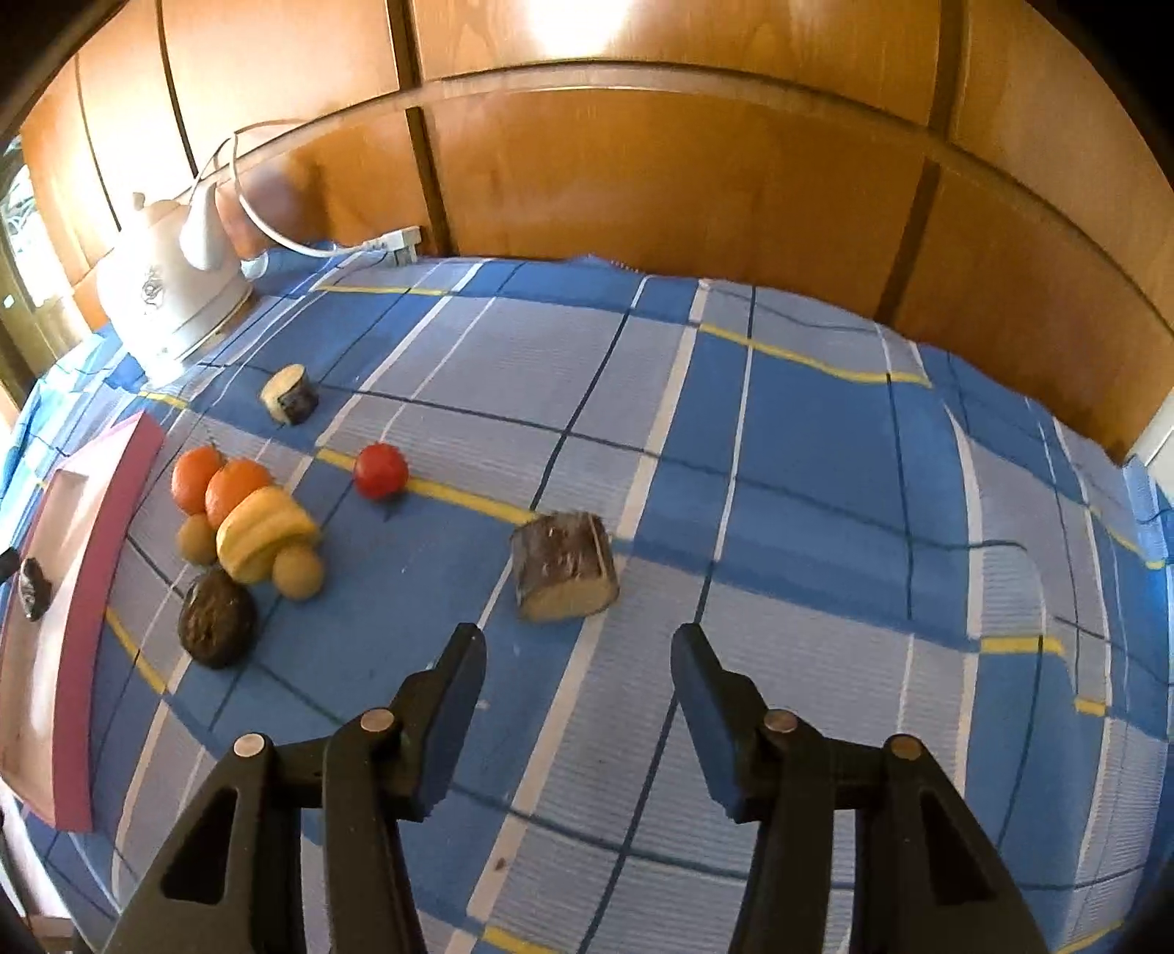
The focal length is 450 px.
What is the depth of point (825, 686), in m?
0.14
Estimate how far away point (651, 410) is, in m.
0.22
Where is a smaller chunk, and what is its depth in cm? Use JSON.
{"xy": [290, 395], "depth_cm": 21.5}
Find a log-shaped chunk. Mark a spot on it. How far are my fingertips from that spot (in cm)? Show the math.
Where the fingertips would meet: pixel (581, 636), depth: about 12.9 cm
Log-shaped chunk: pixel (566, 577), depth: about 14.1 cm
Ahead = object depth - fingertip depth = 14.1 - 12.9 = 1.2 cm
Right of the fingertips: about -0.5 cm
Down from the fingertips: about -1.6 cm
Straight-line distance = sqrt(ahead^2 + right^2 + down^2) = sqrt(1.2^2 + (-0.5)^2 + (-1.6)^2) = 2.1 cm
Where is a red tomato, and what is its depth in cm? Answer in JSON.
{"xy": [380, 472], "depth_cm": 18.4}
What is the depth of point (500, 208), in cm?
30.8
